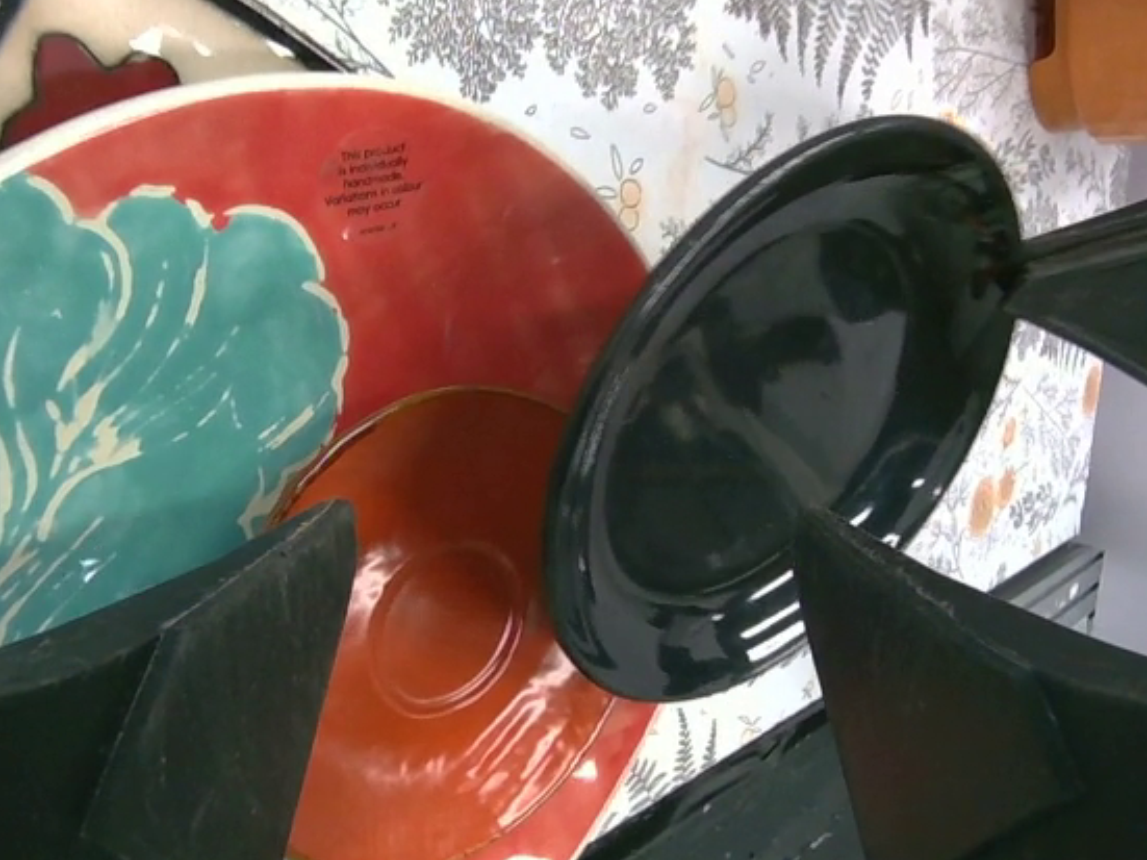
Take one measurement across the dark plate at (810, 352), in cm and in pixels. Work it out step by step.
Actual size ≈ 14.1 cm
Edge pixels: (605, 685), (957, 132)
Apparent size = √((957 − 605)² + (685 − 132)²) = 656 px
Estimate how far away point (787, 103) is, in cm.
31.5
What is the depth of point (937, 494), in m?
0.235
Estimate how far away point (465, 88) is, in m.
0.215
